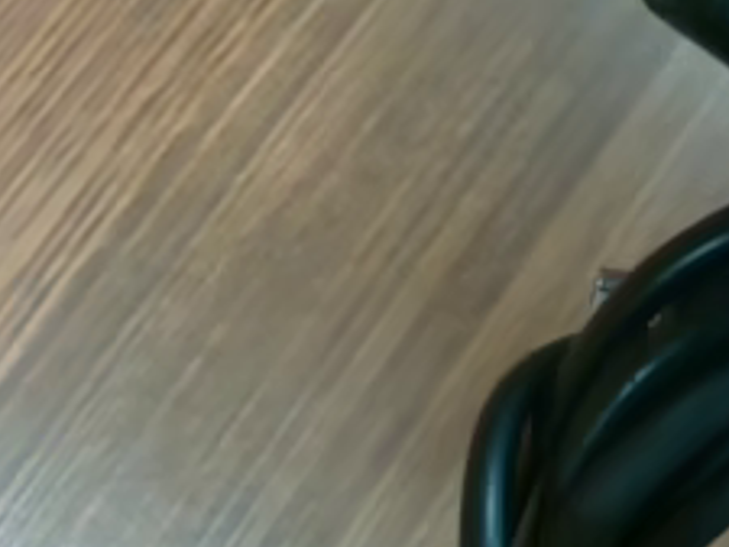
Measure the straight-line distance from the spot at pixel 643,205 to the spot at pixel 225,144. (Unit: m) Approximately 0.10 m
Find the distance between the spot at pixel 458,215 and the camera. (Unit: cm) Approximately 24 cm
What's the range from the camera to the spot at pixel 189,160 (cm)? Approximately 24 cm
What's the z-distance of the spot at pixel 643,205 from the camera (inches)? Approximately 9 in
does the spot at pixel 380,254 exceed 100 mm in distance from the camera Yes
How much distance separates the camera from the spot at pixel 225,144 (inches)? Approximately 10 in
